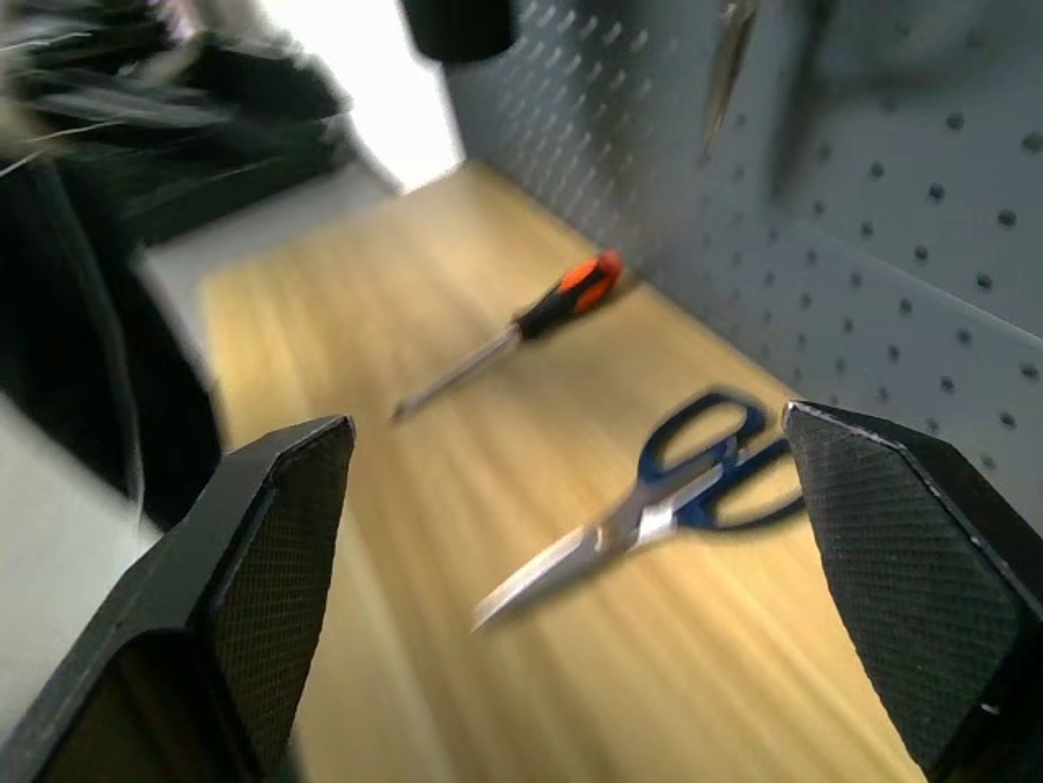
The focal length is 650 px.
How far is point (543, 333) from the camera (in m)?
0.432
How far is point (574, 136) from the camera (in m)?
0.436
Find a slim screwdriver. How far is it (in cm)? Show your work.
Position in the image: (584, 286)
Edges: (397, 420), (620, 261)
Size in the image = √((620 − 397)² + (420 − 261)²) = 274 px
Physical size ≈ 18.7 cm
Depth = focal length × physical size ÷ size in the image = 650 × 18.7 ÷ 274 = 44.4 cm
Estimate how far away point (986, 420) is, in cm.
23.9
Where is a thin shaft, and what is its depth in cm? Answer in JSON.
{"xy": [509, 338], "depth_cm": 43.5}
